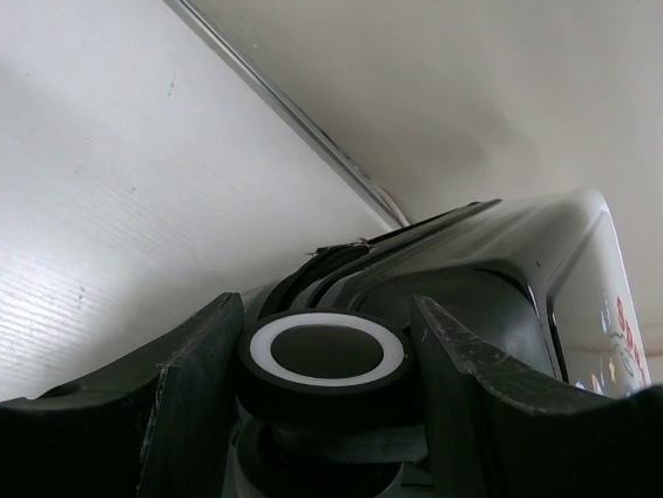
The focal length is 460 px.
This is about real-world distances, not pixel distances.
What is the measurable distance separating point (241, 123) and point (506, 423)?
0.38 meters

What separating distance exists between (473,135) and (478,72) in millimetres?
83

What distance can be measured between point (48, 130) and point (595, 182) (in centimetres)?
53.4

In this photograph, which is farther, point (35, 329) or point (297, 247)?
point (297, 247)

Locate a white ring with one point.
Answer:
(323, 349)

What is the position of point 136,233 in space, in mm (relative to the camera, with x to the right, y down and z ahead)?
(-129, -10, 310)

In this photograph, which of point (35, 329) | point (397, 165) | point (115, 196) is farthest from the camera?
point (397, 165)

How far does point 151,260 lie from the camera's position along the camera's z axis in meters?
0.31

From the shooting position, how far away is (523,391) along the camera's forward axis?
71mm

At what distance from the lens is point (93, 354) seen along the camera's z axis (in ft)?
0.90

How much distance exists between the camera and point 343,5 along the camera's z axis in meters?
0.38

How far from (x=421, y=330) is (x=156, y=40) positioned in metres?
0.33

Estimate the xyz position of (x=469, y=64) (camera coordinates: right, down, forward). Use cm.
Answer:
(12.5, -16.6, 40.9)

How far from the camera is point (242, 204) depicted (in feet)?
1.27

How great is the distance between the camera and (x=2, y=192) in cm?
25.6

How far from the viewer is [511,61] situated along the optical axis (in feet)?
1.31

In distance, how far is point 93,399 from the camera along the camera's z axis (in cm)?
6.7

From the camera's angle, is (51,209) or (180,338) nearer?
(180,338)

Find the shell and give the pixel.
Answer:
(534, 284)
